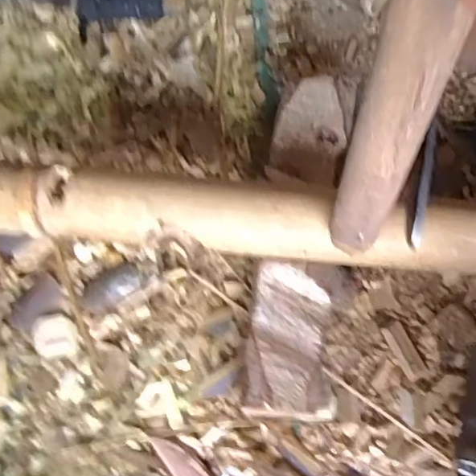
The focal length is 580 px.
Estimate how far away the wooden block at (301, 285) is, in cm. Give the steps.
Edges: (314, 77), (283, 420)
Real size ≈ 32.8 cm
Size in the image = √((314 - 283)² + (420 - 77)²) = 344 px
Distance = focal length · real size / size in the image = 580 · 32.8 / 344 = 55.3 cm
